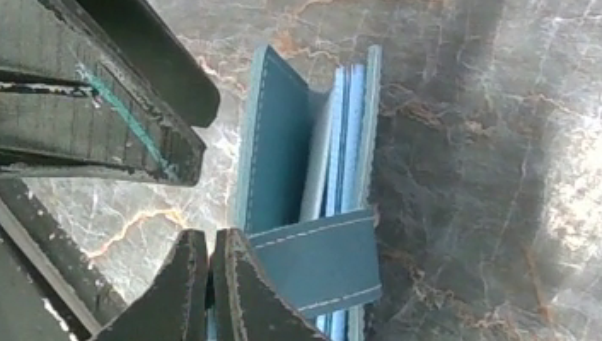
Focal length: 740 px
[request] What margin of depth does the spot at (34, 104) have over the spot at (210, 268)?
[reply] 61 mm
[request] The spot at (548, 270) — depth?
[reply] 215 mm
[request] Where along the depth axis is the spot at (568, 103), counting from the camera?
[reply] 216 mm
